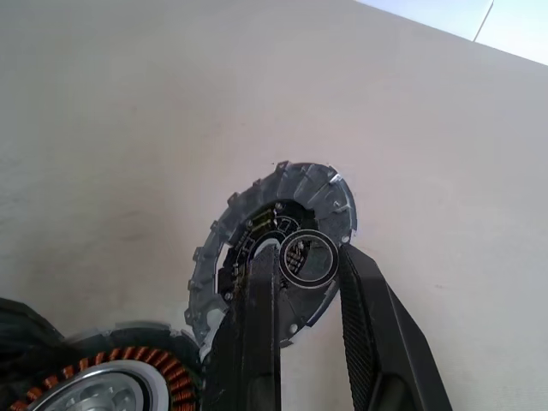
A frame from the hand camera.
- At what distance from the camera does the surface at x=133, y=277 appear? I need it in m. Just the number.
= 0.188
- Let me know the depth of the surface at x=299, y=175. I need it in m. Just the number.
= 0.120
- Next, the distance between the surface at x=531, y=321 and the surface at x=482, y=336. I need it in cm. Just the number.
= 3.5
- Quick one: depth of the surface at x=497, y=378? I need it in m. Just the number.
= 0.163
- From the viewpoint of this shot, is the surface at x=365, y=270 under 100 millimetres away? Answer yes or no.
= Yes.
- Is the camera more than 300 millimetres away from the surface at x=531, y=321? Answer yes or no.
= No.
